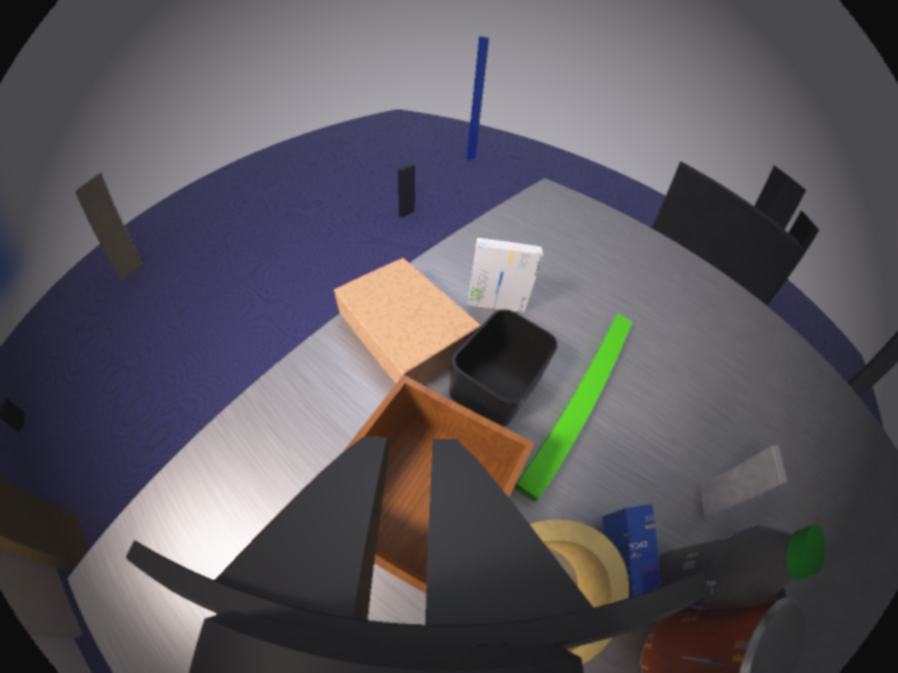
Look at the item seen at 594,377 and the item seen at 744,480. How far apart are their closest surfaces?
5.6 inches.
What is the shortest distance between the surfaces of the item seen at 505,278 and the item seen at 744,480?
10.2 inches.
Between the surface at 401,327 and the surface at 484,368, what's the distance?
3.2 inches.
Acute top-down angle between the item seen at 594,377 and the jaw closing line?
51 degrees.
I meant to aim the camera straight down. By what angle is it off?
39 degrees.
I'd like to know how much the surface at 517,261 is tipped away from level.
90 degrees.
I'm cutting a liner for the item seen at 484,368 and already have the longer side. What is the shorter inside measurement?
2.3 inches.
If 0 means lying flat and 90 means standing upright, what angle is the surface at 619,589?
0 degrees.
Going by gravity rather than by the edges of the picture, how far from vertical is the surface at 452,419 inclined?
0 degrees.
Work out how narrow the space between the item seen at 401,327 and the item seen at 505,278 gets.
1.2 inches.
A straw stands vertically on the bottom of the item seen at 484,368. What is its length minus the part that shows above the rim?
1.7 inches.
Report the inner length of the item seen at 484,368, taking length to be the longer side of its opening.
3.0 inches.
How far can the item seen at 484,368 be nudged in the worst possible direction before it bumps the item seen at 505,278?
1.7 inches.
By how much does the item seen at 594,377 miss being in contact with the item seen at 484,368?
1.3 inches.
